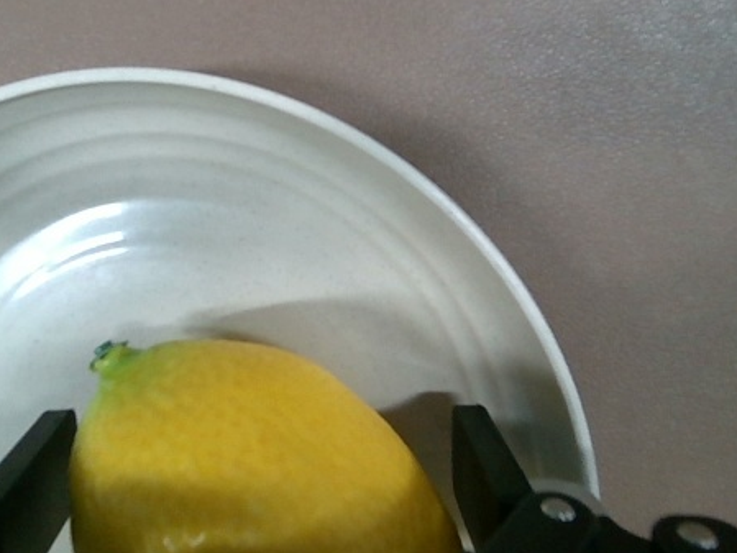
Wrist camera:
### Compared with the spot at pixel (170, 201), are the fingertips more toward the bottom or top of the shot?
Bottom

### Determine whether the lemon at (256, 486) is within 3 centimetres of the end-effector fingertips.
No

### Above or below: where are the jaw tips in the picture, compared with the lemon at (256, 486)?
Above

